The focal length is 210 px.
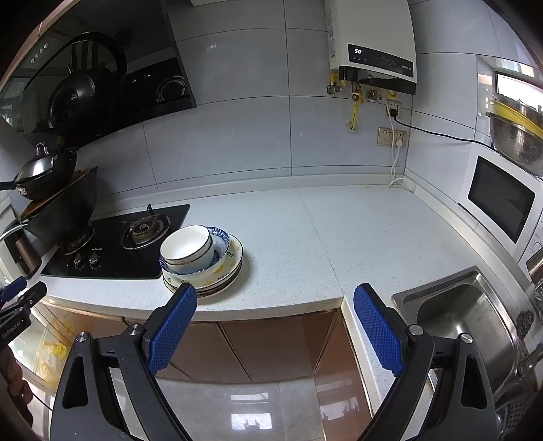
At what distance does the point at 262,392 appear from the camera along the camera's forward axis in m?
0.782

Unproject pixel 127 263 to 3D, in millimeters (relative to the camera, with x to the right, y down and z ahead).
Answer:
(-409, 94, 480)

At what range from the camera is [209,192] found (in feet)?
2.552

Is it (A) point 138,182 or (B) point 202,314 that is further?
(A) point 138,182

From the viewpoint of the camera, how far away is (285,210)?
662mm

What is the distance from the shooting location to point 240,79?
0.563 metres

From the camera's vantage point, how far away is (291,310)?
0.389 meters

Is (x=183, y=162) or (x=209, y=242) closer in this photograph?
(x=209, y=242)

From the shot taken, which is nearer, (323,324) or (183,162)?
(323,324)

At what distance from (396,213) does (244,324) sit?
1.942 ft

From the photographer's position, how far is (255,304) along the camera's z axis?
385mm

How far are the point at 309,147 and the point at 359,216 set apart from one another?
31.9 centimetres

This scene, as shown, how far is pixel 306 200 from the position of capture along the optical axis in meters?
0.714

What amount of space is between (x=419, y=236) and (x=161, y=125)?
94.7 centimetres

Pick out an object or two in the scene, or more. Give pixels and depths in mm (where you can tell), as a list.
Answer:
- steel sink [468,315]
- microwave [499,200]
- plates [217,283]: 370 mm
- white bowl [187,246]: 361 mm

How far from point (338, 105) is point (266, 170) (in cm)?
37.3

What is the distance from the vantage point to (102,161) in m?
0.636

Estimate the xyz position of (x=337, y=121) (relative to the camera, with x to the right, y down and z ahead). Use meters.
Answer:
(0.245, -0.406, 0.677)
